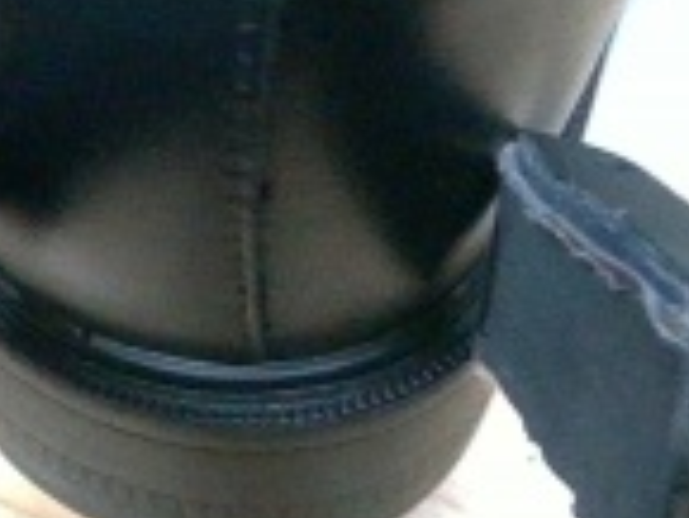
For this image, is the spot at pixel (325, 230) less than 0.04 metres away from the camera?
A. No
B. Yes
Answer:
A
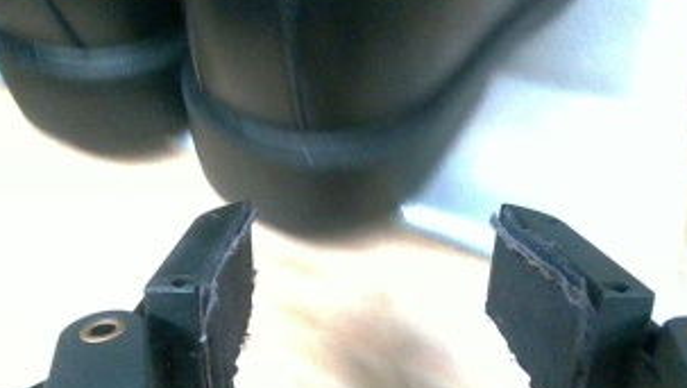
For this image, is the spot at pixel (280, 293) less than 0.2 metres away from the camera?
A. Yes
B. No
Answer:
A
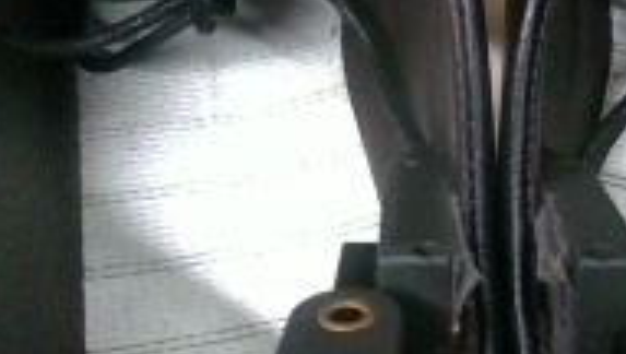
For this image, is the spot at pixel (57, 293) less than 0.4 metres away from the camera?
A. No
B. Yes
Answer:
B
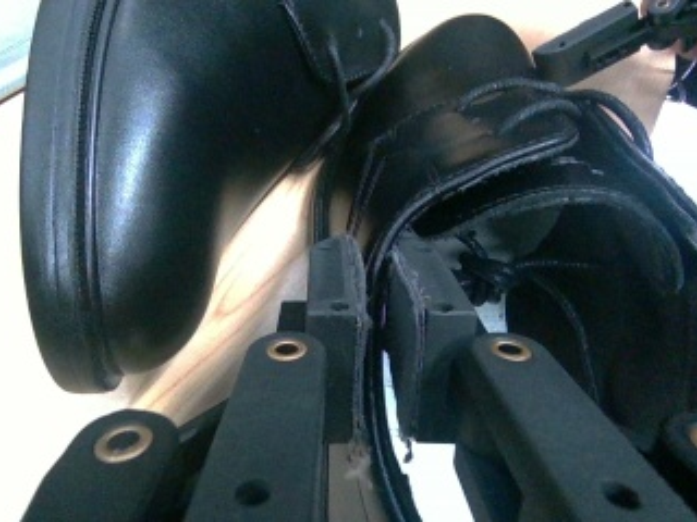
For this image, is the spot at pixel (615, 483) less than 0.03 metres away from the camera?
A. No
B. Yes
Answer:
A
